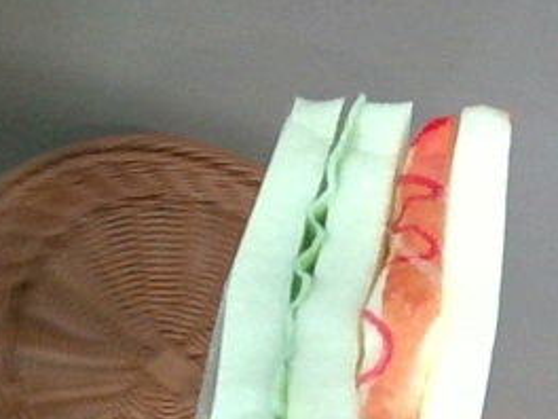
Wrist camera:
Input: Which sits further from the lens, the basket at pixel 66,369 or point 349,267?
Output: basket at pixel 66,369
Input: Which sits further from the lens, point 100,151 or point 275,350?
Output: point 100,151
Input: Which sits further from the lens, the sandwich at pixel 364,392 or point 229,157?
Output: point 229,157
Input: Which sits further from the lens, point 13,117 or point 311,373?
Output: point 13,117
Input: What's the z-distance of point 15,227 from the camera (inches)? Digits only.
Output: 20.6
